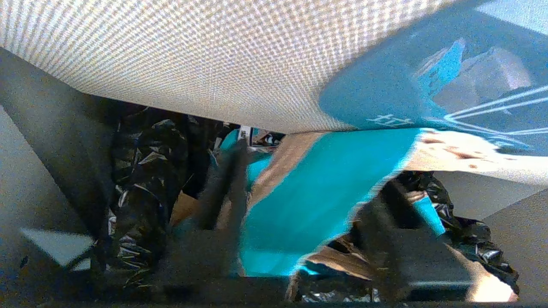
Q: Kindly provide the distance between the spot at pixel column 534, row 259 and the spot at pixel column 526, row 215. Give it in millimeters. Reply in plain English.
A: Between the spot at pixel column 534, row 259 and the spot at pixel column 526, row 215, the distance is 68 mm.
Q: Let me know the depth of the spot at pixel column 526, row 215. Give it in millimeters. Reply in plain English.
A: Seen from the camera, the spot at pixel column 526, row 215 lies at a depth of 384 mm.
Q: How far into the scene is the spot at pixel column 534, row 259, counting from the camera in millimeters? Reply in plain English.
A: Seen from the camera, the spot at pixel column 534, row 259 lies at a depth of 342 mm.
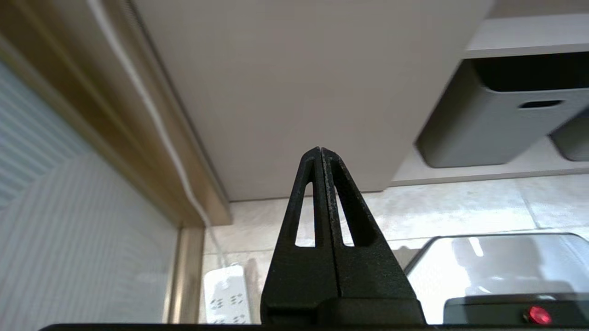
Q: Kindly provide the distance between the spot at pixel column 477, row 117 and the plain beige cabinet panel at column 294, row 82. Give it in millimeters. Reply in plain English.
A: Between the spot at pixel column 477, row 117 and the plain beige cabinet panel at column 294, row 82, the distance is 392 mm.
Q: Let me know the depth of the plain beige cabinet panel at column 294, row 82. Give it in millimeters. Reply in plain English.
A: Seen from the camera, the plain beige cabinet panel at column 294, row 82 lies at a depth of 438 mm.
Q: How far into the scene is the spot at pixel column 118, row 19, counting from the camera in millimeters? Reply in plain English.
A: Seen from the camera, the spot at pixel column 118, row 19 lies at a depth of 308 mm.
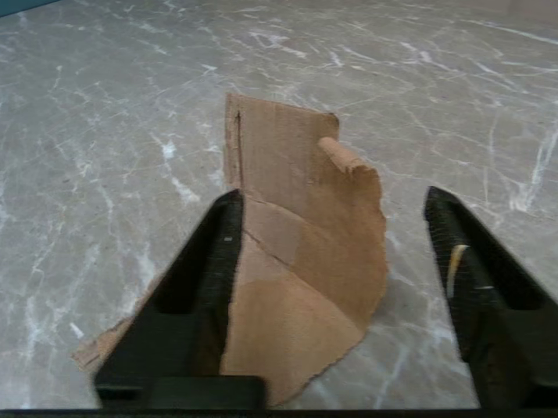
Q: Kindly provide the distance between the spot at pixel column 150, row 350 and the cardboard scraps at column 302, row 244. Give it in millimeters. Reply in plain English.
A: Between the spot at pixel column 150, row 350 and the cardboard scraps at column 302, row 244, the distance is 71 mm.
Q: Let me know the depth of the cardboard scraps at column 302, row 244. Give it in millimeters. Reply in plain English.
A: Seen from the camera, the cardboard scraps at column 302, row 244 lies at a depth of 128 mm.
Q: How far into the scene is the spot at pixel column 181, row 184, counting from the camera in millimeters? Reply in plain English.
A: Seen from the camera, the spot at pixel column 181, row 184 lies at a depth of 185 mm.
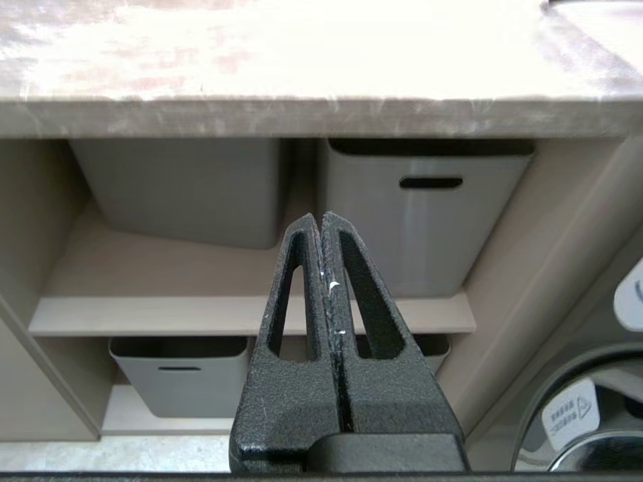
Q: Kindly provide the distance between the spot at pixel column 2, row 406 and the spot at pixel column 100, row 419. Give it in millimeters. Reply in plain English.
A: Between the spot at pixel column 2, row 406 and the spot at pixel column 100, row 419, the distance is 198 mm.
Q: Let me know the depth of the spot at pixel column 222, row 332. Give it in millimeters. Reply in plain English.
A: Seen from the camera, the spot at pixel column 222, row 332 lies at a depth of 682 mm.
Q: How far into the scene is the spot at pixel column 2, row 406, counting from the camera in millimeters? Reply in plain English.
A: Seen from the camera, the spot at pixel column 2, row 406 lies at a depth of 785 mm.
